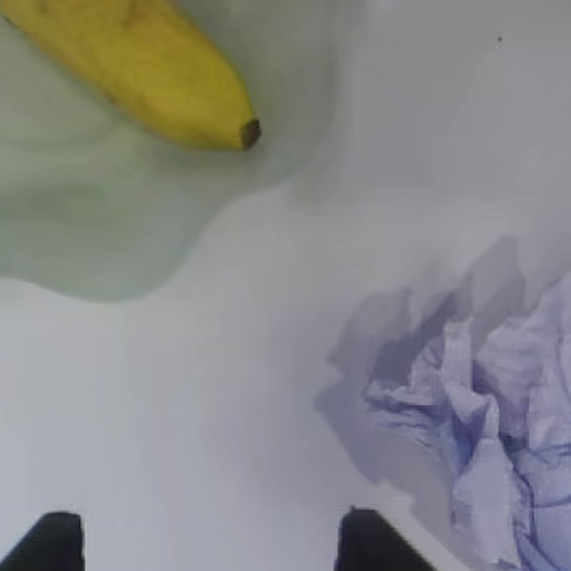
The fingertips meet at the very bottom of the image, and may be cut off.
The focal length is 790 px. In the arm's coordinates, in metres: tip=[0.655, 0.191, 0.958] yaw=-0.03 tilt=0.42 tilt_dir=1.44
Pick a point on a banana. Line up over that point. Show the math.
Banana: pixel (135, 49)
Spot straight below the gripper: (183, 466)
Offset right in the picture: about -0.017 m
Offset up in the picture: about 0.138 m
Picture right, in the arm's axes = (cos(yaw), sin(yaw)) = (cos(-0.03), sin(-0.03)) = (1.000, -0.030)
Picture up, in the arm's axes = (-sin(yaw), cos(yaw)) = (0.030, 1.000)
Move = offset right * picture right + offset up * picture up = -0.017 * (1.000, -0.030) + 0.138 * (0.030, 1.000) = (-0.013, 0.139) m
Target = tip + move = (0.655, 0.191) + (-0.013, 0.139) = (0.642, 0.330) m
Distance to move = sqrt((-0.013)^2 + 0.139^2) = 0.140 m
Lined up before the move (within 0.02 m)? 0.140 >= 0.02, so no
